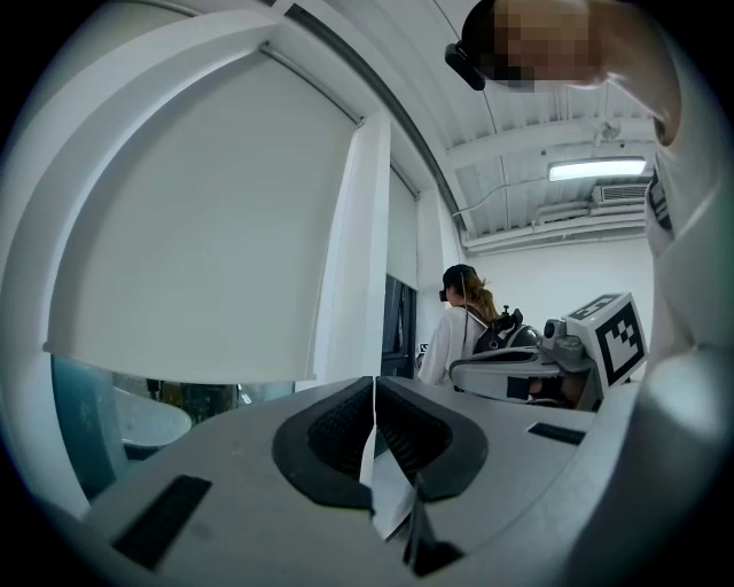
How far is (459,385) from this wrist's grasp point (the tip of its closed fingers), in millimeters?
99

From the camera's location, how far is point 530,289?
1889 millimetres

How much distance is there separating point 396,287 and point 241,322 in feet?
3.318

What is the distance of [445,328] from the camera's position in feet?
2.133

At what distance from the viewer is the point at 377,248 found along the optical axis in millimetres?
555

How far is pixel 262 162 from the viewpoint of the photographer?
43.3 cm

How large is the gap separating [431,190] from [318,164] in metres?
1.177

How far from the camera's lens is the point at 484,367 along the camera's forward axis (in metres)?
0.132

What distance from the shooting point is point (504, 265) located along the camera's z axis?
7.143 ft

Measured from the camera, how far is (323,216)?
2.062ft

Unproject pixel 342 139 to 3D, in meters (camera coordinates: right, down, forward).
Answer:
(-0.142, -0.836, 0.741)

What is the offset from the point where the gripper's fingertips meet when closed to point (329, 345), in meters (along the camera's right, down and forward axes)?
(-0.138, 0.119, 0.446)

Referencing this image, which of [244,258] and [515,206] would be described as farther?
[515,206]

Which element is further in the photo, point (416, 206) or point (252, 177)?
point (416, 206)

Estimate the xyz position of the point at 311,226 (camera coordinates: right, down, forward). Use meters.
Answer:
(-0.207, -0.245, 0.583)

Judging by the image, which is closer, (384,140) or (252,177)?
(252,177)

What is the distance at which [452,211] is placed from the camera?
193.7 cm

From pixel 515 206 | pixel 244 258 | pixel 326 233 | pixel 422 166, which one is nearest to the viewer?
pixel 244 258

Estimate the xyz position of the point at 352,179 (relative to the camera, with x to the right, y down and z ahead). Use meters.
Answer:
(-0.074, -0.526, 0.704)

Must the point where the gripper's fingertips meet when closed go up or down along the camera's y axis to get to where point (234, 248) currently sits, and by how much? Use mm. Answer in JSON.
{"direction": "up", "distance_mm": 175}

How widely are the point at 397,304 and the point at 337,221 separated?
754 millimetres

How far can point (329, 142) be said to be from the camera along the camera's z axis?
672 millimetres

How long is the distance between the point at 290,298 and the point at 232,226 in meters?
0.268

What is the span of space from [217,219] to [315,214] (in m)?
0.339

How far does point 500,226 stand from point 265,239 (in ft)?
9.895

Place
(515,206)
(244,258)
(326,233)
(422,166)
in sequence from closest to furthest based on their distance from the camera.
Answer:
(244,258) → (326,233) → (422,166) → (515,206)

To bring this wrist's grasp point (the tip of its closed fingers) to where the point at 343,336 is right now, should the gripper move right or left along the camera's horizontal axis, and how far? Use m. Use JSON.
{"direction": "left", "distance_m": 0.087}
